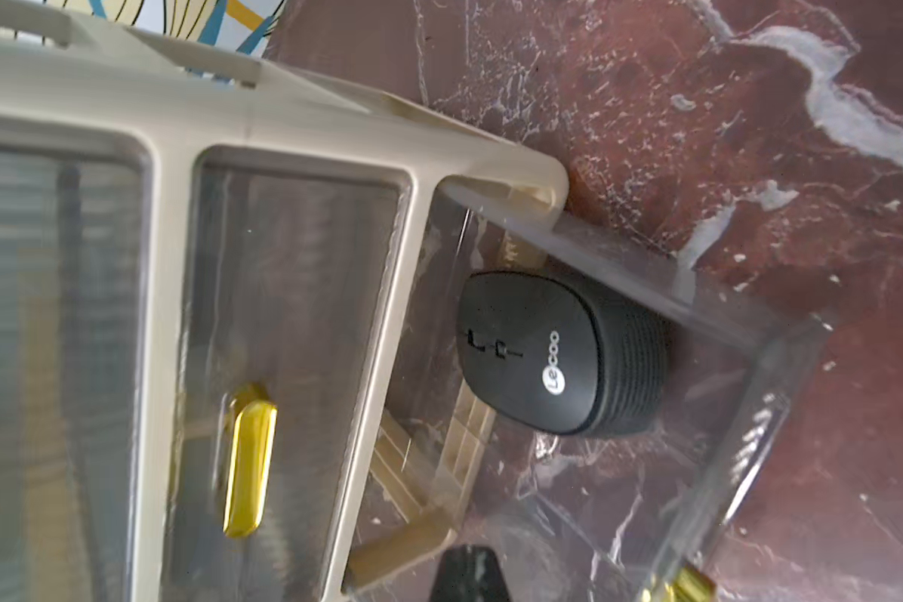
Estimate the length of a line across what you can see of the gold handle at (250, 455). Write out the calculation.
Actual size: about 4.9 cm
Endpoints: (249, 534), (252, 385)
Size in pixels = sqrt((252 - 249)^2 + (534 - 385)^2) = 149 px
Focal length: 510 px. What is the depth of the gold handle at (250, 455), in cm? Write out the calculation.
Depth = focal length * actual size / size in pixels = 510 * 4.9 / 149 = 16.8 cm
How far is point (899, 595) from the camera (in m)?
0.148
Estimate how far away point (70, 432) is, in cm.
13.0
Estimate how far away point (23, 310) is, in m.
0.115
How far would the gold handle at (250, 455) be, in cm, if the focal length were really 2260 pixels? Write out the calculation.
Depth = focal length * actual size / size in pixels = 2260 * 4.9 / 149 = 74.3 cm
